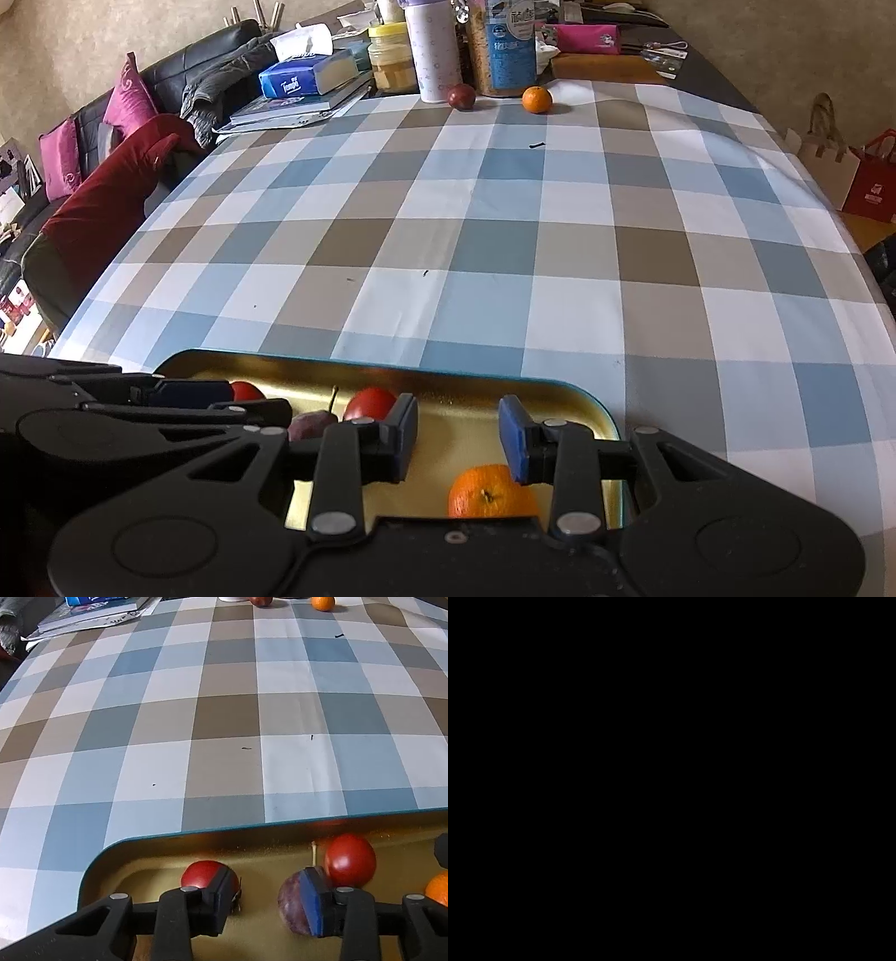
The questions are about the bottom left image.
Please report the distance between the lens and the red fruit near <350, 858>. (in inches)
7.2

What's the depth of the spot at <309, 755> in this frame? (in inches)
10.8

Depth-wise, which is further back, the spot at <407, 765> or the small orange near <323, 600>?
small orange near <323, 600>

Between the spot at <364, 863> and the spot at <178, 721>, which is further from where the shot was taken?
spot at <178, 721>

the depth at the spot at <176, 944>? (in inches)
2.7

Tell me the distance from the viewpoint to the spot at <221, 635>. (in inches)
16.7

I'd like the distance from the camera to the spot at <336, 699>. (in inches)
12.5

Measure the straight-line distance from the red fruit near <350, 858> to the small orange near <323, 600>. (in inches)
17.0

